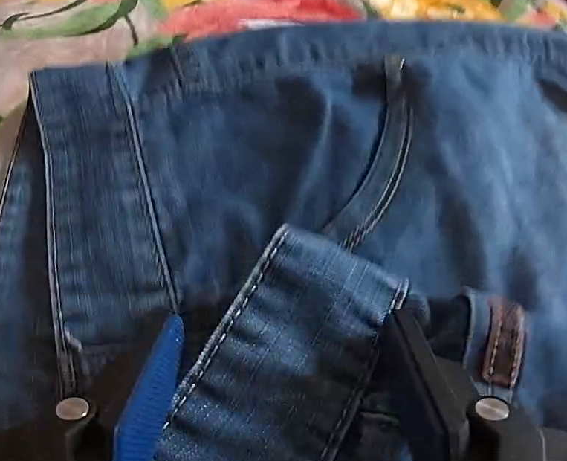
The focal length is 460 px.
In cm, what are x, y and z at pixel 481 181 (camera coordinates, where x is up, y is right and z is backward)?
(1.9, 8.1, -17.6)

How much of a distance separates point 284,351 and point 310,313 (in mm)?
13

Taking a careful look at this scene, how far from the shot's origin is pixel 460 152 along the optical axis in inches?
7.15

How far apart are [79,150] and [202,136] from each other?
0.05m

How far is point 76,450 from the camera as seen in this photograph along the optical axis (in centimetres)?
6.7

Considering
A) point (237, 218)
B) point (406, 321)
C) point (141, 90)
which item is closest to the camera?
point (406, 321)

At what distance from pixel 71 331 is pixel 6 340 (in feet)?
0.09

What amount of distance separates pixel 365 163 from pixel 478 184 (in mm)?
49

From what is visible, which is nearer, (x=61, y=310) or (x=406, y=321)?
(x=406, y=321)

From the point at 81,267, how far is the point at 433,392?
118 millimetres

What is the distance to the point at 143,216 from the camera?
15.7 cm

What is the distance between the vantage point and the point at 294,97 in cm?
18.8

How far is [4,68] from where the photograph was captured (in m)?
0.51

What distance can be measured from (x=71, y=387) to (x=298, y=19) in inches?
27.32

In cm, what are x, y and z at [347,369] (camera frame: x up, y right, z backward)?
(-3.9, 1.8, -12.4)

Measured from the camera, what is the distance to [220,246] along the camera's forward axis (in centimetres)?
15.1

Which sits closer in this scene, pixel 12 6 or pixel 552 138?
pixel 552 138

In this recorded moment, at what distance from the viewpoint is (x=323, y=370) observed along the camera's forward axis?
0.12m

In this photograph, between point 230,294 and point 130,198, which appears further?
point 130,198

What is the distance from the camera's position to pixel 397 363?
99 millimetres

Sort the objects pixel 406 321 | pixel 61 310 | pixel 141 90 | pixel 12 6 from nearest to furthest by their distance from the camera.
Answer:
pixel 406 321, pixel 61 310, pixel 141 90, pixel 12 6

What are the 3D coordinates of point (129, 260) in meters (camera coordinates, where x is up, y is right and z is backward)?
(-0.010, -0.051, -0.148)

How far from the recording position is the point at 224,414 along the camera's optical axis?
11.7 cm
